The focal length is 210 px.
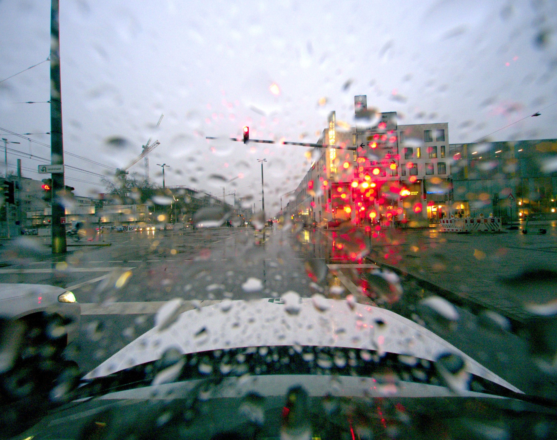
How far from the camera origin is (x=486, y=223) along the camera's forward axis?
14.7 m

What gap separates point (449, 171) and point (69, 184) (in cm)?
5773

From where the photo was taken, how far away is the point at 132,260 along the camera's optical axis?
7975 mm

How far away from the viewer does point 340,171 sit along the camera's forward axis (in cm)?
1093

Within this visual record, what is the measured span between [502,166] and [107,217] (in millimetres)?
108032

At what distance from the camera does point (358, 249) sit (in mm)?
10120

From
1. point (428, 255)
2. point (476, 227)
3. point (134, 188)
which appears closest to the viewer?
point (428, 255)

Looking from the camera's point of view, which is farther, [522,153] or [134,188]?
[134,188]

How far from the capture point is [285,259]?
7.74 metres

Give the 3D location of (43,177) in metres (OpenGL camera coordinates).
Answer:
(-11.40, 1.93, -9.96)

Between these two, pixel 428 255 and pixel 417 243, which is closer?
pixel 428 255

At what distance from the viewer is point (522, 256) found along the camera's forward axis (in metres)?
6.55

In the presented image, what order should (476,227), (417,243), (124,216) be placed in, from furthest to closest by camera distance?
(124,216), (476,227), (417,243)

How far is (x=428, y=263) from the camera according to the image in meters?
6.31

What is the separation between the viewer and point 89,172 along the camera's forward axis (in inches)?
424

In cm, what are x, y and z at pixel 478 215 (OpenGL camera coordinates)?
(1400, 20, -1485)

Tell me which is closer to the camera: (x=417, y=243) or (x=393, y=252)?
(x=393, y=252)

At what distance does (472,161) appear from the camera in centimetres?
4743

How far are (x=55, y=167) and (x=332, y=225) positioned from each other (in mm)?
29721

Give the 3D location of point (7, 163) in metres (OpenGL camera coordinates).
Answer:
(-12.04, 2.39, -9.12)

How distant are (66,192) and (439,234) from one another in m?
23.4

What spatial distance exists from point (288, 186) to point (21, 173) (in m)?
49.4

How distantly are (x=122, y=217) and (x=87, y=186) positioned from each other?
68969mm
